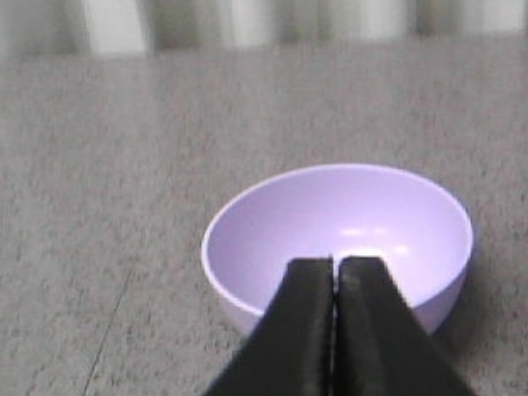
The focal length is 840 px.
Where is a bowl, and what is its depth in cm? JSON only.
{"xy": [332, 210], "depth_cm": 47.0}
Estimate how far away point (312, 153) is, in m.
0.604
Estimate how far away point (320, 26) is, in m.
0.823
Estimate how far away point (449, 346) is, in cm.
41.9
